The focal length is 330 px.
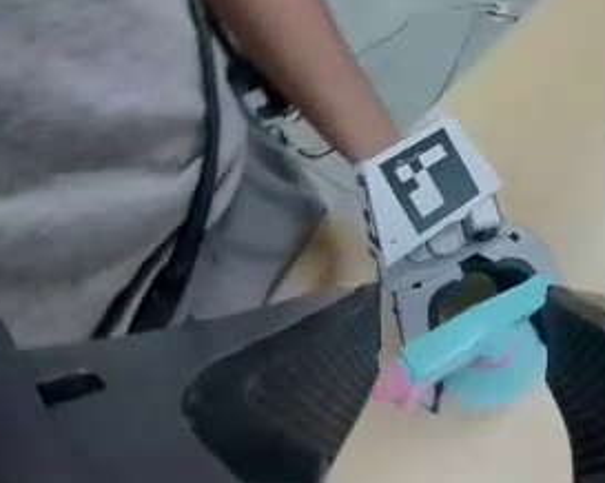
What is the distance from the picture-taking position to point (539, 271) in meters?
0.214

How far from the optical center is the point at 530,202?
30.1cm

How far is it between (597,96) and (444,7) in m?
1.982

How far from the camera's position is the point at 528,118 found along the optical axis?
33.4cm

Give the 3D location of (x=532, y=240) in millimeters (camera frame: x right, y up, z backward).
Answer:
(168, -9, -218)

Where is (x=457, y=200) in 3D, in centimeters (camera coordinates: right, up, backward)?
(9.4, 2.2, -19.6)

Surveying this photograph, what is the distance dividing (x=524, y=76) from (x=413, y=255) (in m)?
0.354

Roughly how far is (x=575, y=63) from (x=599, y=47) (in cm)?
6.6

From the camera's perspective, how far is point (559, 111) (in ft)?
1.032

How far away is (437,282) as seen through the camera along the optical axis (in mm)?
226

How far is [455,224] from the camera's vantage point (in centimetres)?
21.0

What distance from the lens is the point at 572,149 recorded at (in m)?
0.292

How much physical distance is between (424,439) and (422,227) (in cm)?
21.0

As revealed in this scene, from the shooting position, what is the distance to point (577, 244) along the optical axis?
264 mm

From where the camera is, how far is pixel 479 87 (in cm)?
38.6

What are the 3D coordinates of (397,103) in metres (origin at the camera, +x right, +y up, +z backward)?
(0.434, 0.668, -1.523)
